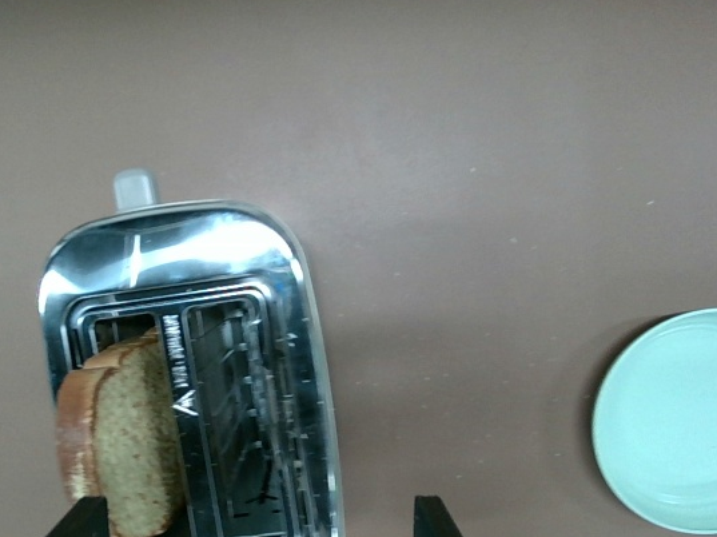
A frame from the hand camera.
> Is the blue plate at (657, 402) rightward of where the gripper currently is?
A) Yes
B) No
A)
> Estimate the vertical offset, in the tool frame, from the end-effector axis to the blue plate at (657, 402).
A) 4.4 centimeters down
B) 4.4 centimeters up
A)
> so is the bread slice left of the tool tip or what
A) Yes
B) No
A)
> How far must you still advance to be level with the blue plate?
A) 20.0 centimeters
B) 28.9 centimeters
B)
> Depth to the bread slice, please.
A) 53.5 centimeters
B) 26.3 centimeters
B)
